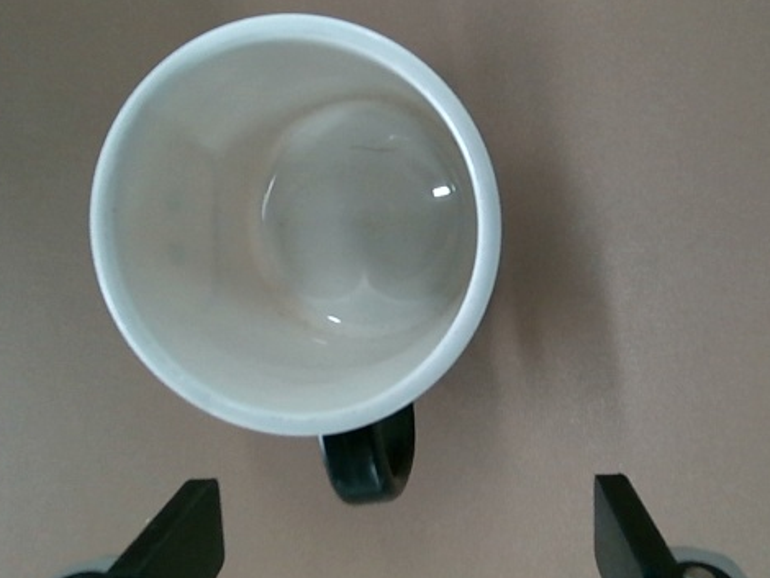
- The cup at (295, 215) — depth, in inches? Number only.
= 9.0
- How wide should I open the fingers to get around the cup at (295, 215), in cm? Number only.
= 9.4
